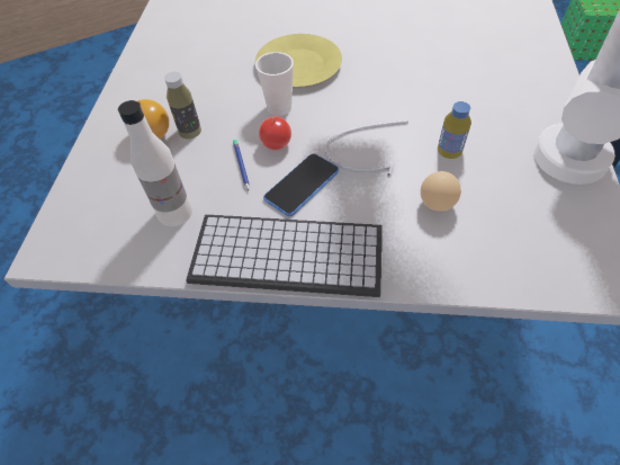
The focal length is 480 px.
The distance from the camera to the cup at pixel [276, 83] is 901 mm.
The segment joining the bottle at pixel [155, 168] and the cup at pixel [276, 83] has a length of 312 mm.
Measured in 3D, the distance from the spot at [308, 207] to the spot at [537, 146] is 433 mm.
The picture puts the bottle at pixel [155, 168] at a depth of 709 mm.
